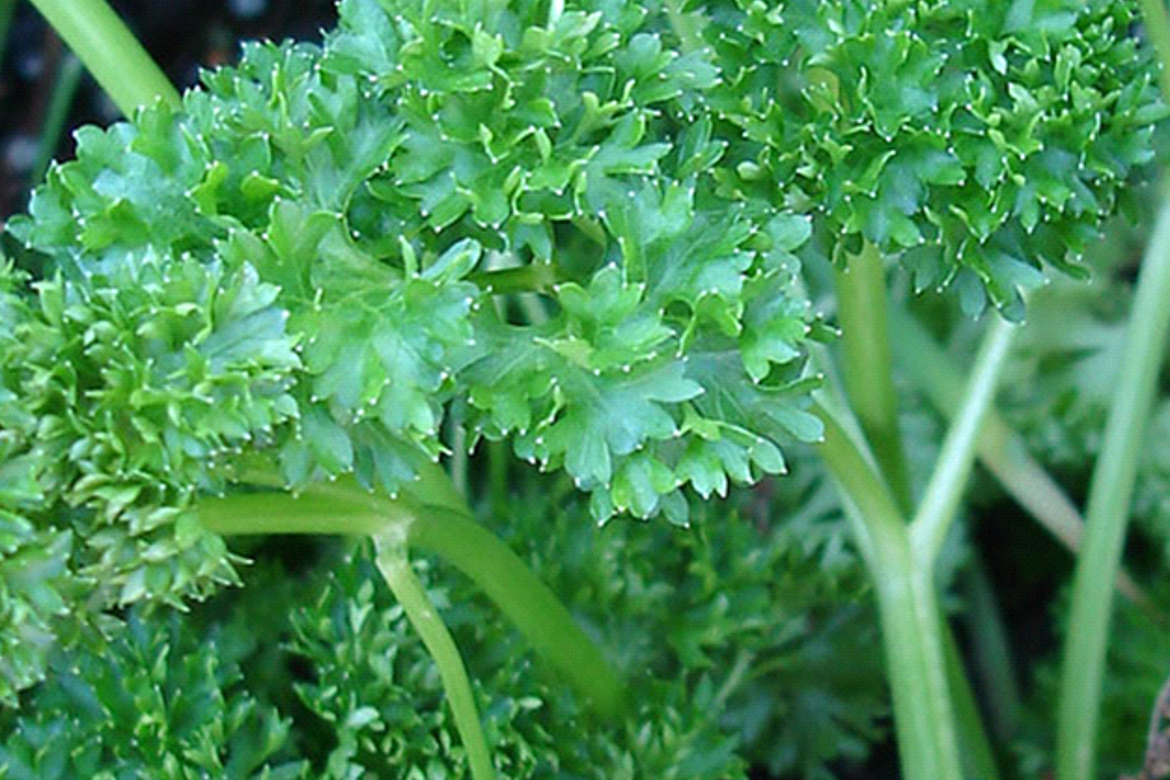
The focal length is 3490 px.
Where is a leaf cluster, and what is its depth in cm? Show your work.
Position in the image: (471, 215)
Edge pixels: (81, 135), (799, 349)
Size in pixels = √((799 - 81)² + (349 - 135)²) = 749 px
Actual size ≈ 6.1 cm
Distance from the camera = focal length × actual size / size in pixels = 3490 × 6.1 / 749 = 28.4 cm
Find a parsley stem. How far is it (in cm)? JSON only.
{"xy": [1118, 489], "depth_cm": 36.4}
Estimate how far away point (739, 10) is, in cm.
30.0
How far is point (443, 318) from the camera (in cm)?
27.6
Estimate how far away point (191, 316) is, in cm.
27.1
